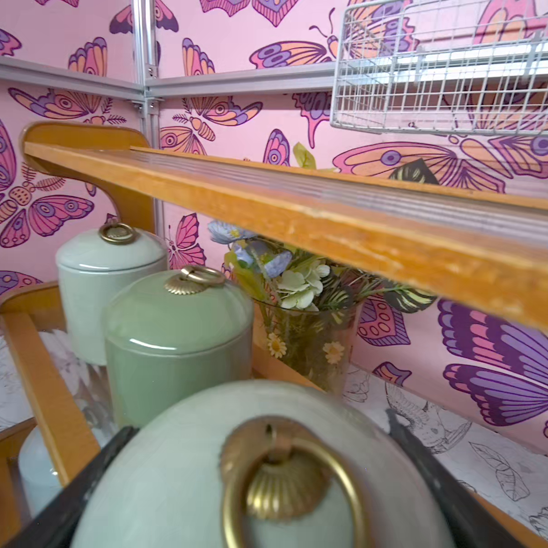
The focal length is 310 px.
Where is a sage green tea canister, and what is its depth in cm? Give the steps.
Location: (179, 320)
Endpoints: (106, 354), (251, 333)
Span in the image = sqrt((251 - 106)^2 + (354 - 333)^2) = 147 px
Physical span ≈ 6.8 cm
Depth = focal length * physical span / span in the image = 310 * 6.8 / 147 = 14.3 cm
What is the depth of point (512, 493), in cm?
32.4
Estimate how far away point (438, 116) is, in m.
0.390
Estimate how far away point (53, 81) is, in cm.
52.9
